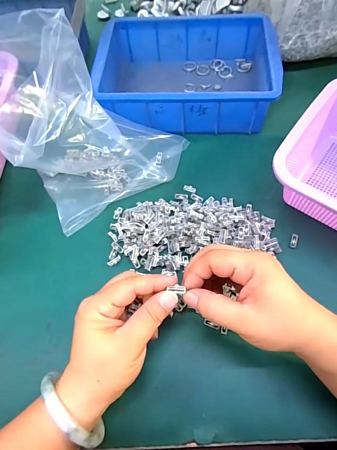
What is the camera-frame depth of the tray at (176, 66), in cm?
43.0
